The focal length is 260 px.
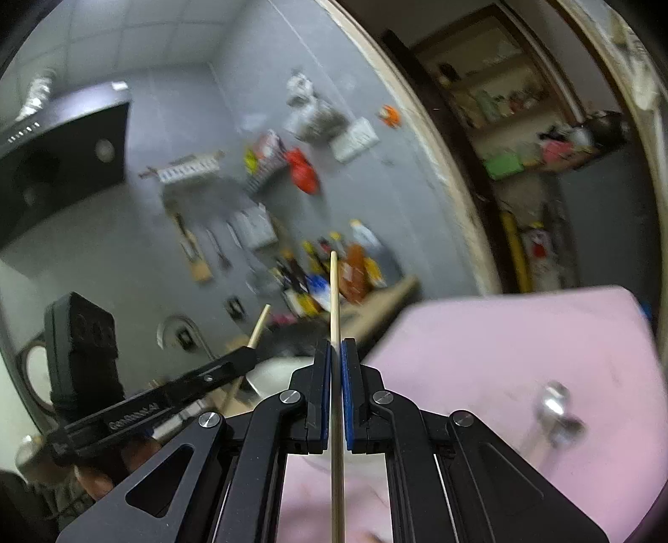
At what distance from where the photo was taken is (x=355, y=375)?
9.1cm

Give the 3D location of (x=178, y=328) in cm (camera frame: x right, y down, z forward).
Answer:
(-54.3, 19.8, 77.7)

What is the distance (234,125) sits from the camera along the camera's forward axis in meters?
1.118

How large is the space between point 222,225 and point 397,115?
2.579 feet

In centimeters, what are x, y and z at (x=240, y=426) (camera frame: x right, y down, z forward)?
(-2.9, 4.8, 6.7)

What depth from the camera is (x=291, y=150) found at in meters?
0.924

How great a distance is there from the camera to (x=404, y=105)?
64.2 cm

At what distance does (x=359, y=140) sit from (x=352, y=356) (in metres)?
0.821

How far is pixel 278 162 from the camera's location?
0.943 m

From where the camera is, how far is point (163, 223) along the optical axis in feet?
2.731

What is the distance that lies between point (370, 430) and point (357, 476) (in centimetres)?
22.2

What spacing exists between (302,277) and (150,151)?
87.1 centimetres

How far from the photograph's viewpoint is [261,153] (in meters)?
0.966

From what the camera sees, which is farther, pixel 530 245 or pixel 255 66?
pixel 530 245

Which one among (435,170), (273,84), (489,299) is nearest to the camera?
(489,299)

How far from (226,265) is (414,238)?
713 millimetres

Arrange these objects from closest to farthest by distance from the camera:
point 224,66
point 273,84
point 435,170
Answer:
point 435,170 → point 273,84 → point 224,66

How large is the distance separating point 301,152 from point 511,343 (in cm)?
92.8

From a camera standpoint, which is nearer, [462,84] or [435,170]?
[435,170]

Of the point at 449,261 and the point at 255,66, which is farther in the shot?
the point at 255,66

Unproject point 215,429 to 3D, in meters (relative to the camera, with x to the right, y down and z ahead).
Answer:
(-0.035, 0.046, 0.060)

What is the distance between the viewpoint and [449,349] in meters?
0.374

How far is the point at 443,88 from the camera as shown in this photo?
1.446 m
